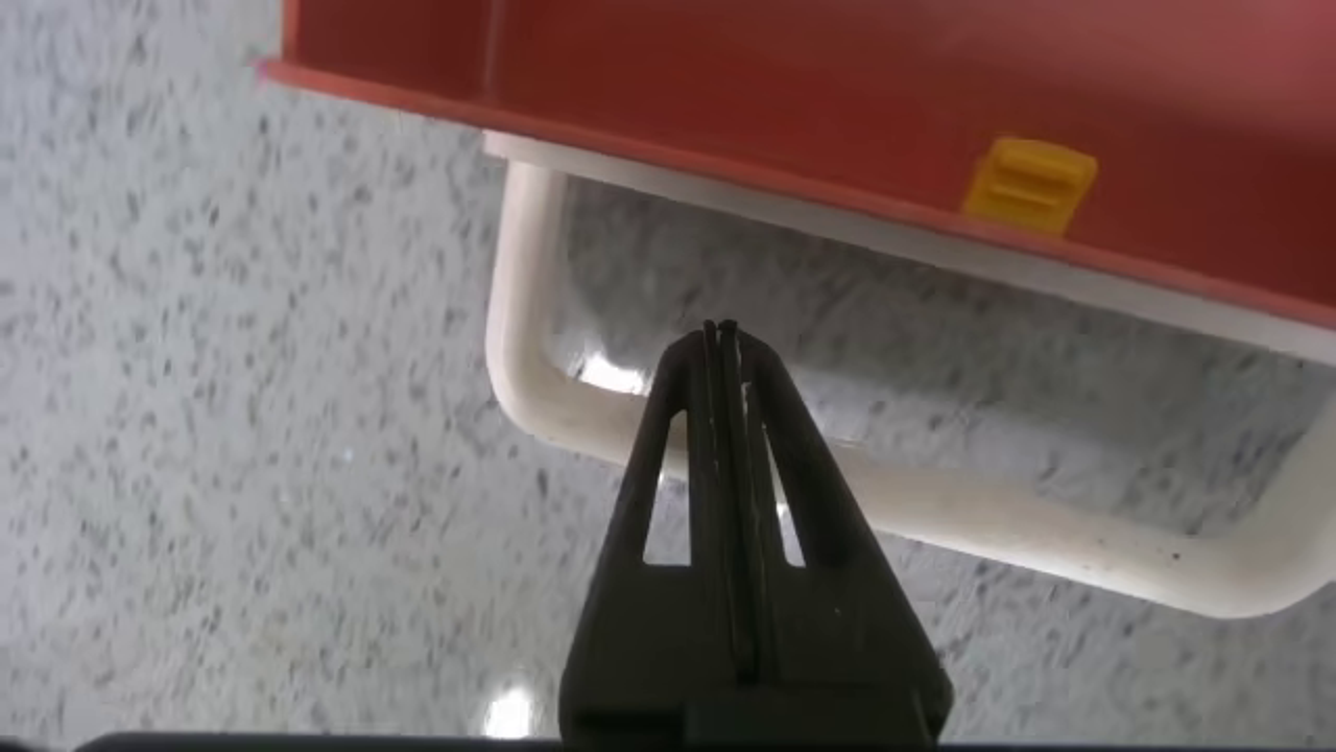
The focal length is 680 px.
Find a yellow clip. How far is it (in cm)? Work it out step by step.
Position in the image: (1028, 182)
Opposite edges: (976, 170), (1081, 198)
Size in the image = √((1081 − 976)² + (198 − 170)²) = 109 px
Physical size ≈ 1.9 cm
Depth = focal length × physical size ÷ size in the image = 680 × 1.9 ÷ 109 = 11.9 cm
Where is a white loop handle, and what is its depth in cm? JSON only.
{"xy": [531, 316], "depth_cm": 15.2}
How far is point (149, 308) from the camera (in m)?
0.169
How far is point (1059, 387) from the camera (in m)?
0.149
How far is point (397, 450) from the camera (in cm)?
17.4
